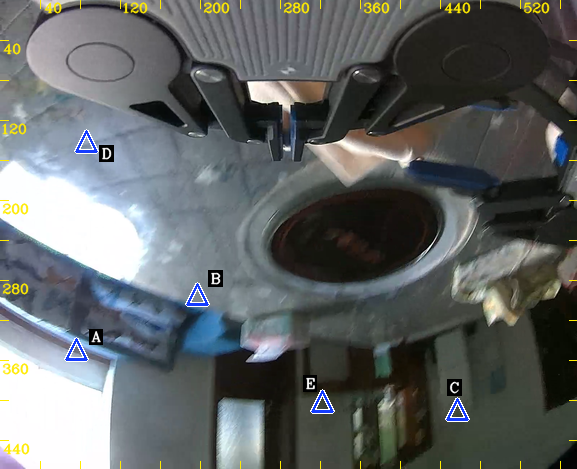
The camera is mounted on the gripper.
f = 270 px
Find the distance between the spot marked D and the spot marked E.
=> 2.85 m.
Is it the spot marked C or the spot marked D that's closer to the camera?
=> The spot marked D.
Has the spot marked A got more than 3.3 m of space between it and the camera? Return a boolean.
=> False
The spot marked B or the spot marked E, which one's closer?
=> The spot marked B.
